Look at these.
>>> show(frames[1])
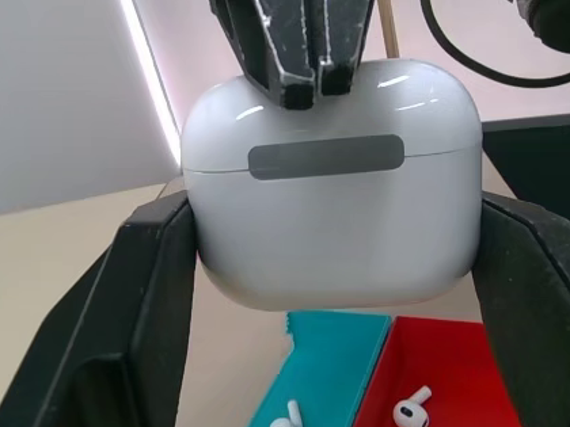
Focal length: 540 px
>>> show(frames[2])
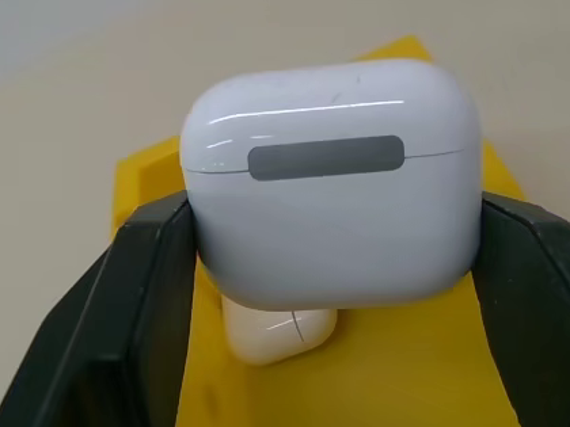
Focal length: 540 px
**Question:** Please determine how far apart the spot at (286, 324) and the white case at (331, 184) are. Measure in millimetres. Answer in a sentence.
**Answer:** The estimated distance from the white case at (331, 184) to the spot at (286, 324) is 97 millimeters.

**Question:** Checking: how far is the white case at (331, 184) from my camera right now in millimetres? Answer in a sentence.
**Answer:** The range from the camera to the white case at (331, 184) is 84 millimeters.

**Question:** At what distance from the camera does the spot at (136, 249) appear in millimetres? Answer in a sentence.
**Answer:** From the lens, the spot at (136, 249) is about 74 millimeters away.

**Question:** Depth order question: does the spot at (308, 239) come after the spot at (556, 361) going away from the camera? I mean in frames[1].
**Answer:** Yes

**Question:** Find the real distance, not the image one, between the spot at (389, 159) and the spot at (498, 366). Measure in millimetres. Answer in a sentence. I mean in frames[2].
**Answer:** Taking depth into account, the spot at (389, 159) and the spot at (498, 366) are 36 millimeters apart.

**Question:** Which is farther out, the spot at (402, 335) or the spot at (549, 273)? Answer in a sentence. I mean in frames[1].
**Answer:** Of the spot at (402, 335) and the spot at (549, 273), the one with the larger depth is the spot at (402, 335).

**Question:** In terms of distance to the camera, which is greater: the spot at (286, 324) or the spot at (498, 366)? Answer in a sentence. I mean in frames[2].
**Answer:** Of the pair the spot at (286, 324) and the spot at (498, 366), the one farther out is the spot at (286, 324).

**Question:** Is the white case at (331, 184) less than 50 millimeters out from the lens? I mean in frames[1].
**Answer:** No

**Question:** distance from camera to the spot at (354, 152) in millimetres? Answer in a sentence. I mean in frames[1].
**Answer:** The spot at (354, 152) is at a depth of 85 millimeters.

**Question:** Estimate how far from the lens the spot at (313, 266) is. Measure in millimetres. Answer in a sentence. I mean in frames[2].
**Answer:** The camera's distance to the spot at (313, 266) comes out to 89 millimeters.

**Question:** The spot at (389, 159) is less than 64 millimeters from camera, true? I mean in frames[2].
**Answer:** No

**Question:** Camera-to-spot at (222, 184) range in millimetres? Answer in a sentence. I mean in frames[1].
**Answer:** Looking through the camera, the spot at (222, 184) is about 88 millimeters away.

